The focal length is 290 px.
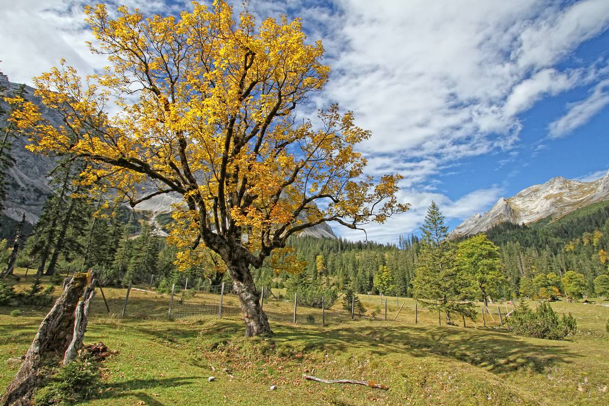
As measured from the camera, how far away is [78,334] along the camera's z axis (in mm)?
7751

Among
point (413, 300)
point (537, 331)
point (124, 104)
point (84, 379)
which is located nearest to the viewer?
point (84, 379)

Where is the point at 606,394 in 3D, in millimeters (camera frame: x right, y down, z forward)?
(10246, 6496, 9836)

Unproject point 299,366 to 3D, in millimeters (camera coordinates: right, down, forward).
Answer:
(-193, 6603, 11795)

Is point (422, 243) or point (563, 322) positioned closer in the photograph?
point (563, 322)

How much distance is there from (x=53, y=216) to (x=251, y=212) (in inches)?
1465

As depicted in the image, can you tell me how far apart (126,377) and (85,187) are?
35.3 meters

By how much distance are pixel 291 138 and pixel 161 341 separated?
11.8 metres

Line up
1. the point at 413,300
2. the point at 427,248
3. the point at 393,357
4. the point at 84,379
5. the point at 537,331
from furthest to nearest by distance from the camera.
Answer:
the point at 413,300 → the point at 427,248 → the point at 537,331 → the point at 393,357 → the point at 84,379

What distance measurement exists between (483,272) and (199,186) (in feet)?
128

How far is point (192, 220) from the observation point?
50.0 ft

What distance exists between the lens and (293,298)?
4638 cm

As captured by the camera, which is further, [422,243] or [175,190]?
[422,243]

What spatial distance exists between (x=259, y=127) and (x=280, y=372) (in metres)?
11.4

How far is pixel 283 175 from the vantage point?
15.7 m

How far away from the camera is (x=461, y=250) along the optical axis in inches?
1682

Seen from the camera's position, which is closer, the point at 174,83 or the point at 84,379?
the point at 84,379

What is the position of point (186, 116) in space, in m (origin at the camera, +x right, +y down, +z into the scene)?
(-4.77, -3.52, 11.82)

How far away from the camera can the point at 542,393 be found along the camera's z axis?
1046 centimetres

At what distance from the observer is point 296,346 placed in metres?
13.2

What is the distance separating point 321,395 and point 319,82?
13.6 meters

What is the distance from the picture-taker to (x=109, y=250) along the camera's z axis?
51.9 metres

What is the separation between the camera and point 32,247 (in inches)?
1438
